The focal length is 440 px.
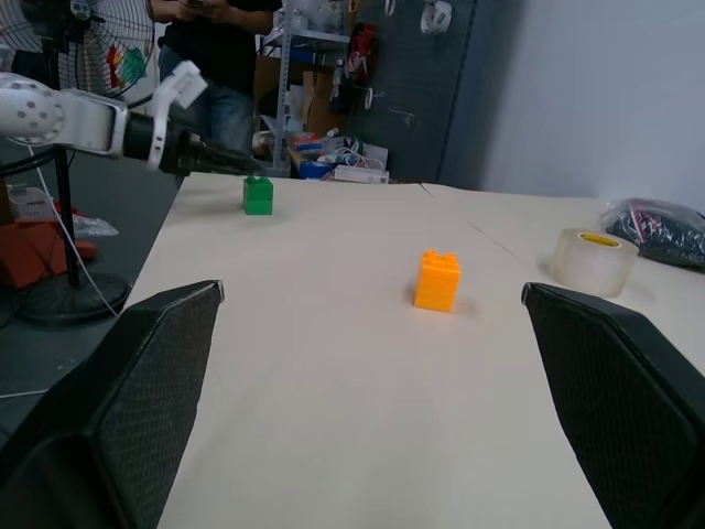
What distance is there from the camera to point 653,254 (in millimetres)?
564

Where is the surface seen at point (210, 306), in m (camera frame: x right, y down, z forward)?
(-0.029, 0.010, 0.094)

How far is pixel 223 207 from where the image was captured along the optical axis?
536mm

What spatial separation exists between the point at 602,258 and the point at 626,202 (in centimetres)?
29.5

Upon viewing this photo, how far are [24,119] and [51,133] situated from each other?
2.5 centimetres

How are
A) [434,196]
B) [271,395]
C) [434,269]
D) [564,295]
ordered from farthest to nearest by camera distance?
[434,196] → [434,269] → [271,395] → [564,295]

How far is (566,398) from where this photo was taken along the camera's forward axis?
8.3 centimetres

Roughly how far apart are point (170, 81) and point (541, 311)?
18.93 inches

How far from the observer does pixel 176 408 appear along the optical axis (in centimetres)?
7.4

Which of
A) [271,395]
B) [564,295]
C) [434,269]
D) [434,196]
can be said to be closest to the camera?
[564,295]

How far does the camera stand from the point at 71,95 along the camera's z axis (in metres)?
0.412

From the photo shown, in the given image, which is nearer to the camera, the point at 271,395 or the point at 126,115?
the point at 271,395

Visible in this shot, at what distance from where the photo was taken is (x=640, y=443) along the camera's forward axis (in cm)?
6.3

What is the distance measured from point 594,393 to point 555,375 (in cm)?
1.4

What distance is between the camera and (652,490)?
6.1cm

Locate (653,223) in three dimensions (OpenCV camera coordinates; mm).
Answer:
(414, -53, 581)

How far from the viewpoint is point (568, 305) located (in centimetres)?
8.3

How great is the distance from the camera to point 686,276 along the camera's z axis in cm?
52.5

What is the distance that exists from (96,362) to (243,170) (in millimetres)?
489

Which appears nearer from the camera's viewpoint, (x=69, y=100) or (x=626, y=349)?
(x=626, y=349)

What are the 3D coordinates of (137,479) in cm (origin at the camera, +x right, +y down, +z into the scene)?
(-3.0, 3.1, 6.1)

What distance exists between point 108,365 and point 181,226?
428mm

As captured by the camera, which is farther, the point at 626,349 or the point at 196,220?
the point at 196,220
